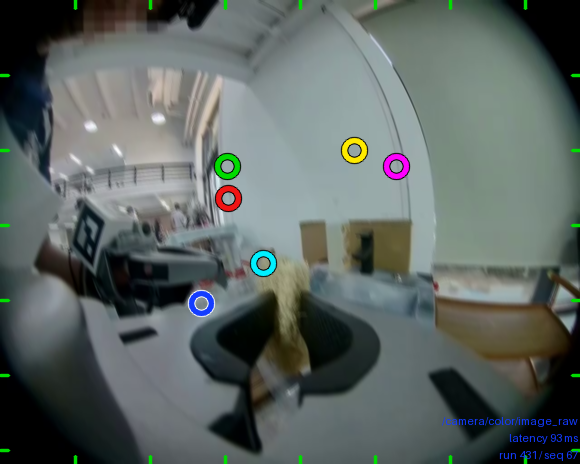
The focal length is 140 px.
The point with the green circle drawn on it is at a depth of 1800 millimetres.
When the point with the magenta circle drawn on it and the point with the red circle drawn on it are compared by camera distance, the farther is the point with the red circle drawn on it.
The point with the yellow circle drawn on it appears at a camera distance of 563 millimetres.
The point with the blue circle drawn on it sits 694 millimetres from the camera.
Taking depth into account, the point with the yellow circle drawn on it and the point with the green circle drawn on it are 1821 millimetres apart.
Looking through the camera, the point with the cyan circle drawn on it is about 124 millimetres away.
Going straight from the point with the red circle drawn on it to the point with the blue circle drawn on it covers 1521 millimetres.
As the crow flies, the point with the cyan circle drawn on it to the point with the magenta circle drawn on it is 624 millimetres.
